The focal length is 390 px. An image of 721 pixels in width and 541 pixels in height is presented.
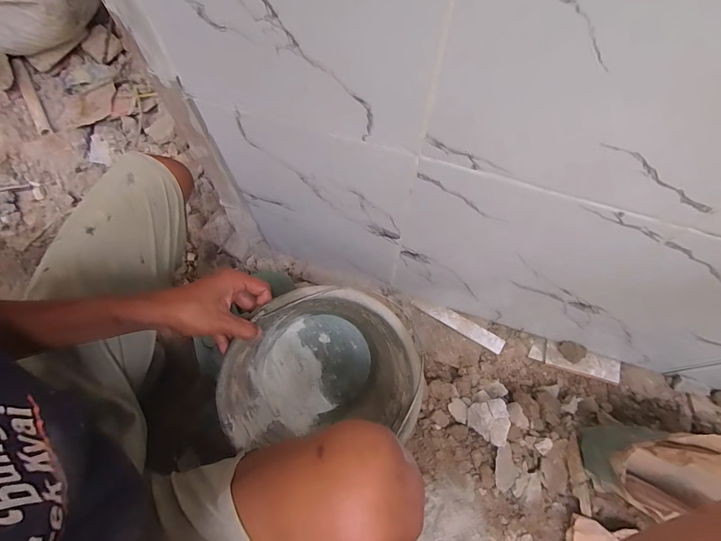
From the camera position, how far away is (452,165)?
14.88 inches

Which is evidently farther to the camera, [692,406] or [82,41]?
[82,41]

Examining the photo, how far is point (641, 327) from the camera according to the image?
22.65 inches

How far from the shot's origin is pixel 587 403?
2.287ft

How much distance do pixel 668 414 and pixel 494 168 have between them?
2.070 feet

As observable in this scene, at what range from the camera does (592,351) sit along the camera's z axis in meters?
0.711

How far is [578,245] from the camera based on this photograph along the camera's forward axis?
0.437m

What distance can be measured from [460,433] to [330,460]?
1.409 ft

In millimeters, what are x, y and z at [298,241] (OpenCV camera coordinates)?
(-113, -52, 711)

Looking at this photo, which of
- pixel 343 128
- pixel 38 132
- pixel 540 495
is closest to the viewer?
pixel 343 128

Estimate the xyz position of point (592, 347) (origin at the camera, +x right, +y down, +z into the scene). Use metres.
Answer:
(0.417, 0.139, 0.700)

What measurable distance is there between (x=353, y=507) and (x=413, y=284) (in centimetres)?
46.0

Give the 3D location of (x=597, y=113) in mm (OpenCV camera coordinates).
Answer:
(172, -114, 283)

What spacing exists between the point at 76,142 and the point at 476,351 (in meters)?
1.076

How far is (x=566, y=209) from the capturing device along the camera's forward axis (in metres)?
0.383

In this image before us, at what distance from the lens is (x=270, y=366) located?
0.620 metres

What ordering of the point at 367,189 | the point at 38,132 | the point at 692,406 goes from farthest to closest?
the point at 38,132 → the point at 692,406 → the point at 367,189

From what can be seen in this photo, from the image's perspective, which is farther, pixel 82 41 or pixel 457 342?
pixel 82 41

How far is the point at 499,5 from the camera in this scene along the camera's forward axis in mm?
240

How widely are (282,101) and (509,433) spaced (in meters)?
0.592

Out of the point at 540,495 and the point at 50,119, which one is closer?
the point at 540,495

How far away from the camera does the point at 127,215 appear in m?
0.534

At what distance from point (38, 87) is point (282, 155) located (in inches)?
40.11
